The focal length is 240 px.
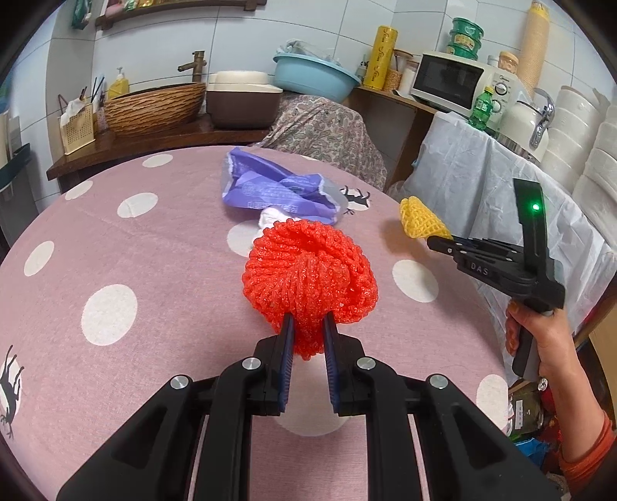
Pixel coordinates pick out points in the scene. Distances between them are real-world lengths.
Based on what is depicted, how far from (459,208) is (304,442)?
700mm

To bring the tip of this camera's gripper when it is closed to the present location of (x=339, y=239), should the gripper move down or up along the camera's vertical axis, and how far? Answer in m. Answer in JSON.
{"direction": "up", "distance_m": 0.046}

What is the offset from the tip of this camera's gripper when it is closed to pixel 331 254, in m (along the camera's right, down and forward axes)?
(0.013, -0.037, 0.008)

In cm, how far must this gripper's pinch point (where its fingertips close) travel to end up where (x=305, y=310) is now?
1.4

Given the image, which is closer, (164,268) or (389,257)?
(164,268)

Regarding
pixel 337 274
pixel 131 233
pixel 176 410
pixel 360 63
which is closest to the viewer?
pixel 176 410

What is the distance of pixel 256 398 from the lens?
0.06 meters

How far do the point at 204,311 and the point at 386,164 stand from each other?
118.8cm

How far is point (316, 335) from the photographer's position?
120 millimetres

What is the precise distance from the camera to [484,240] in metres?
0.24

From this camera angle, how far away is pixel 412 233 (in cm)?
25.6

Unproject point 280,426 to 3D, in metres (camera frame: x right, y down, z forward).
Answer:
(-0.021, 0.120, 0.137)

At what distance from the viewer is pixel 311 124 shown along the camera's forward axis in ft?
2.20

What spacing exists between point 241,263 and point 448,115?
773 millimetres

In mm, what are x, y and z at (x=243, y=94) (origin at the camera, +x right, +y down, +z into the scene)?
(-180, -448, 517)

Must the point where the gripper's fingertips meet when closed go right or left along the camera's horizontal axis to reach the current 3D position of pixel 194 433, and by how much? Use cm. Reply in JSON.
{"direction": "left", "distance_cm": 3.6}

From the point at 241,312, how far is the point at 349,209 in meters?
0.24

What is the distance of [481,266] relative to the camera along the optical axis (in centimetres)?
17.1

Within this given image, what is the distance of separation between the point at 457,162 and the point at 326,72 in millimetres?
515

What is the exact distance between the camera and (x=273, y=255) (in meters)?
0.14

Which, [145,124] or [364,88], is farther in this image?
[364,88]

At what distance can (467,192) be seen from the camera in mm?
557

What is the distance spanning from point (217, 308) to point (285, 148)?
0.64 m

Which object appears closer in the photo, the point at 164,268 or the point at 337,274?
the point at 337,274

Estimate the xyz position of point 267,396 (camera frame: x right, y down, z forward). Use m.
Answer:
(-0.013, 0.043, 0.064)

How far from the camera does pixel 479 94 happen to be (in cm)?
47.3

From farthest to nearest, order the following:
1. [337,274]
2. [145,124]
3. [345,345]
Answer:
1. [145,124]
2. [337,274]
3. [345,345]
